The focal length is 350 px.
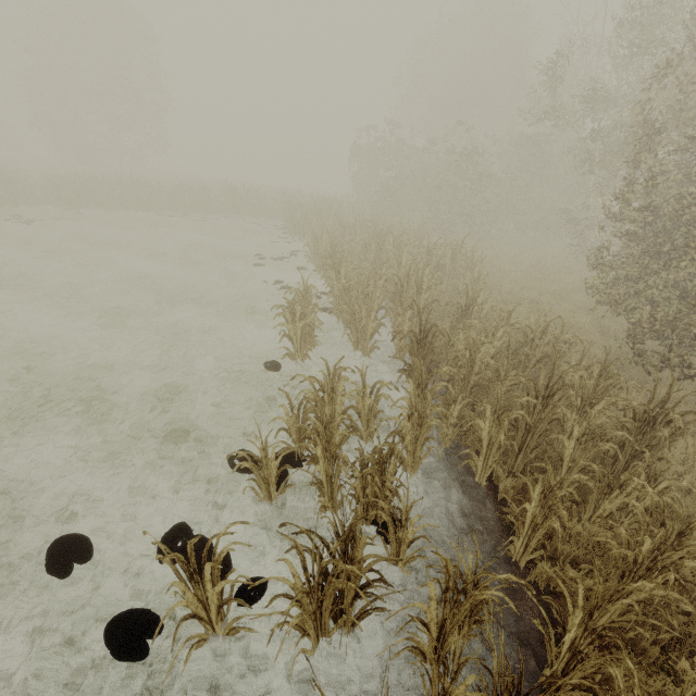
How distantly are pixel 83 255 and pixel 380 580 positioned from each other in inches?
655

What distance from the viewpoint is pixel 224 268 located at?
14.3m

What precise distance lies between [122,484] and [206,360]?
3.57 m

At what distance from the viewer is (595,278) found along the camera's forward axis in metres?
8.48

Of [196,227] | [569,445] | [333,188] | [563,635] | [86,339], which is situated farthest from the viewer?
[333,188]

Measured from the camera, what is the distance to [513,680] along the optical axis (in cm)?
199

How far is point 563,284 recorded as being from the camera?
13.3 m

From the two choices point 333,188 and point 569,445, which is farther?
point 333,188

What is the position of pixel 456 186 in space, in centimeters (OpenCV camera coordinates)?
(582, -868, 1870)

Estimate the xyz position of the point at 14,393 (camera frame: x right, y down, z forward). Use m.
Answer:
(-6.47, 0.88, 6.75)

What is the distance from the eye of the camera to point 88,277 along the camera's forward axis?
12.1 m

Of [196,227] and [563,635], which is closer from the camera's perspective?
[563,635]

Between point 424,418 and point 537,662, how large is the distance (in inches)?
105

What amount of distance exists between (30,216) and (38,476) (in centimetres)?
2012

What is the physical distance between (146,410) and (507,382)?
21.8ft

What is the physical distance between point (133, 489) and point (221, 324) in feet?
18.4

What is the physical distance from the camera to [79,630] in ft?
11.8

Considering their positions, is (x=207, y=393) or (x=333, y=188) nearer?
(x=207, y=393)

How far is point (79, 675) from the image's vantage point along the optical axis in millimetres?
3295

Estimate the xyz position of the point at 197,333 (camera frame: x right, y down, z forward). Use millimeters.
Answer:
(-4078, -397, 9422)

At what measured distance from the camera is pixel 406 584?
3.96m

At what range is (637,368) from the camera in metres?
8.02

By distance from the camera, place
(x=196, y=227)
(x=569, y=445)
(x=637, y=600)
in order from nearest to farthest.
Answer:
(x=637, y=600) < (x=569, y=445) < (x=196, y=227)
